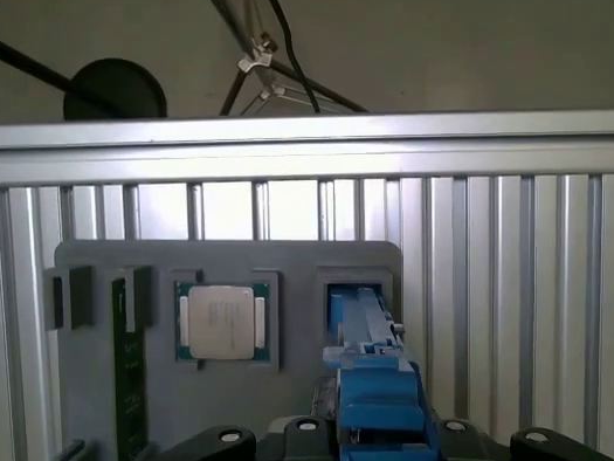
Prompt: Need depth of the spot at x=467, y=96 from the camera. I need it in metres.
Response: Approx. 1.053 m

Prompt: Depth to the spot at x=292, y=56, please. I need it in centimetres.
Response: Approx. 104.1 cm

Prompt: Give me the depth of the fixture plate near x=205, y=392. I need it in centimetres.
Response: Approx. 27.1 cm

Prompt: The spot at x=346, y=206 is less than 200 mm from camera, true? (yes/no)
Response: No

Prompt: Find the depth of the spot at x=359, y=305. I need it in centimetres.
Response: Approx. 20.5 cm

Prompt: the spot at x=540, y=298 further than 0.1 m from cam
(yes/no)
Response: Yes

